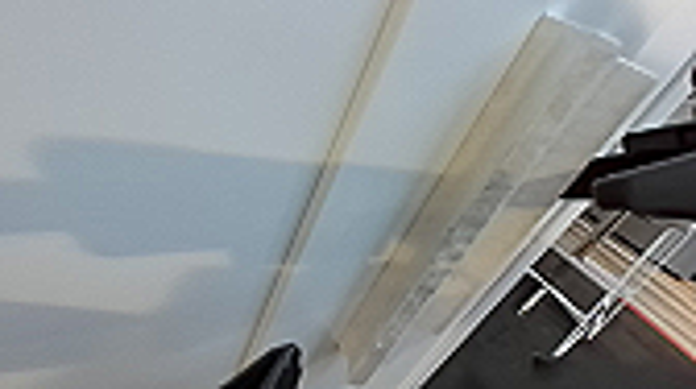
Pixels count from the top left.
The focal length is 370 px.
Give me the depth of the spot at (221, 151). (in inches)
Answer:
3.8
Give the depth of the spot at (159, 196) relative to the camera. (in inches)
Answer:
3.7
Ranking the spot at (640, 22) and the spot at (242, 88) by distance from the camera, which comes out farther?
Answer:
spot at (640, 22)
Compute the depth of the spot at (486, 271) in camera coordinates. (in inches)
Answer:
9.5
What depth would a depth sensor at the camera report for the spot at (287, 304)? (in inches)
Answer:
6.8
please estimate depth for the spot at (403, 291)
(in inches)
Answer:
7.3
